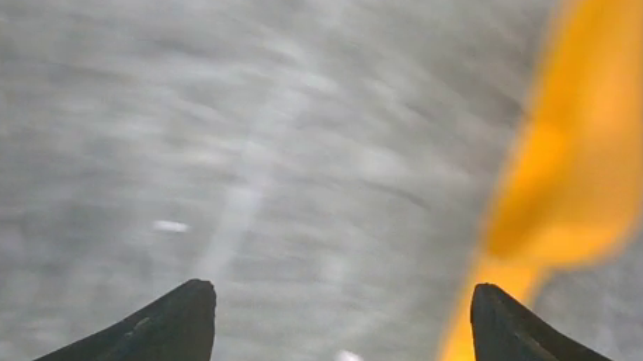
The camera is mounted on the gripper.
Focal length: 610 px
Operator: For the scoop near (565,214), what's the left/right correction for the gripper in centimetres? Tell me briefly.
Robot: Around 7.1cm to the right.
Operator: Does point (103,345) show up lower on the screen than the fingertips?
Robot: Yes.
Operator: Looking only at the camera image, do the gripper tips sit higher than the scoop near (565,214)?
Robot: No.
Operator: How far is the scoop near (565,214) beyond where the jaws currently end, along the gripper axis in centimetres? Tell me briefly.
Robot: Roughly 4.6cm ahead of the tips.
